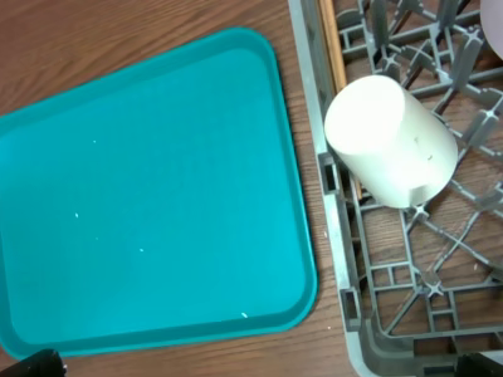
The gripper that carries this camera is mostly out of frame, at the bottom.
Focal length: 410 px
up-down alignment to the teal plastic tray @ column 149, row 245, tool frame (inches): down 5.3
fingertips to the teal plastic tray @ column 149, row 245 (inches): 14.6
